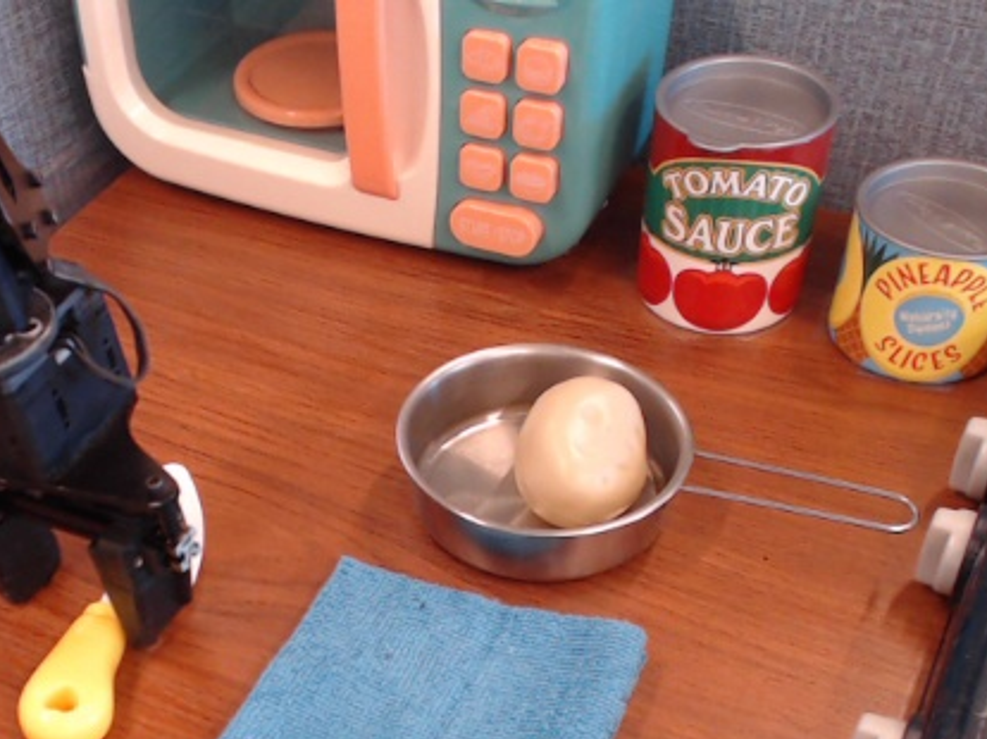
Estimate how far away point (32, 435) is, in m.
0.404
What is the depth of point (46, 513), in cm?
44.0
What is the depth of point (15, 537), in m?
0.470
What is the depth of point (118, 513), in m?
0.419
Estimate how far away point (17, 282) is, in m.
0.388
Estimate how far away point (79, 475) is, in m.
0.416
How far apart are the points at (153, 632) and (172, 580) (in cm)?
1.9
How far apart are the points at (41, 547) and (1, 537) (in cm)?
2.0
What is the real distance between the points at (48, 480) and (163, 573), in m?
0.043
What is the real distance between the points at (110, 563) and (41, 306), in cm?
7.5
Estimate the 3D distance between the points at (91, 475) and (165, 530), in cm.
2.6
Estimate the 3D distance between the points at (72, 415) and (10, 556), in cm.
7.4
